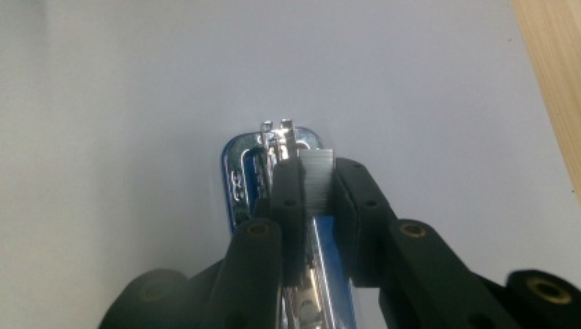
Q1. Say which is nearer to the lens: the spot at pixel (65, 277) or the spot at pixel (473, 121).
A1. The spot at pixel (65, 277).

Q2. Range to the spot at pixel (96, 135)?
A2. 16 centimeters.

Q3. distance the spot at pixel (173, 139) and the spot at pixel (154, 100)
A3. 3 centimeters.

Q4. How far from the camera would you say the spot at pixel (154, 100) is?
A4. 17 centimeters.

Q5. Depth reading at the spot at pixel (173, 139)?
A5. 17 centimeters.

